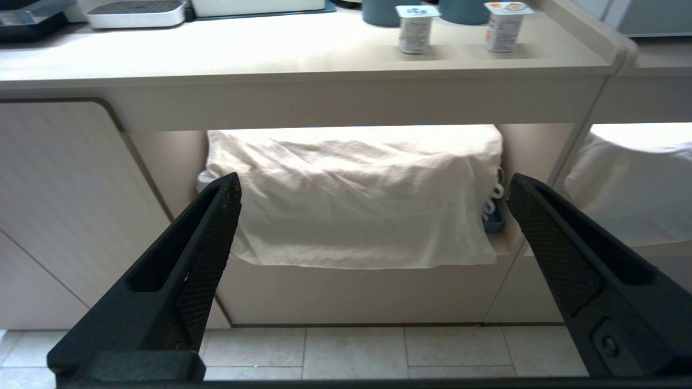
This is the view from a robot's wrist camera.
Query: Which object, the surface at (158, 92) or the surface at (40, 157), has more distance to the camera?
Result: surface at (40, 157)
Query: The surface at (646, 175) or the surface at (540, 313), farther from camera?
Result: surface at (540, 313)
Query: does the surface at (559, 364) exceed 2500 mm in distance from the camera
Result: No
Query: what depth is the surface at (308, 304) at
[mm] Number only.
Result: 1080
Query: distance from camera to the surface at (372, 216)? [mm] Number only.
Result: 894
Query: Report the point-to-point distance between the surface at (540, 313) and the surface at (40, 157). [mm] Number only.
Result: 1344
